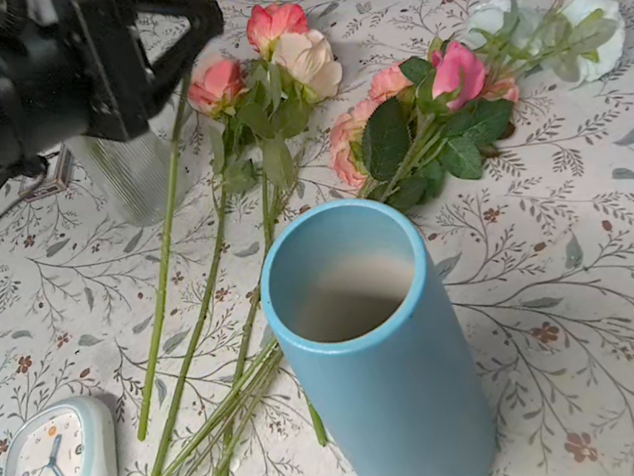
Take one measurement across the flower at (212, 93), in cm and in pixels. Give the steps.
Real size ≈ 6.6 cm
Edge pixels: (197, 109), (240, 66)
Apparent size = √((240 − 197)² + (109 − 66)²) = 61 px
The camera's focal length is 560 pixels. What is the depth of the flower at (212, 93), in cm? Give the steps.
Depth = focal length × real size / apparent size = 560 × 6.6 / 61 = 60.6 cm
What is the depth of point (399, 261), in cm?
25.2
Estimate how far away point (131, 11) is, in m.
0.259
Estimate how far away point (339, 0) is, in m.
0.714
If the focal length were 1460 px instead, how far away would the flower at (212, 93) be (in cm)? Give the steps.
Depth = focal length × real size / apparent size = 1460 × 6.6 / 61 = 158.0 cm
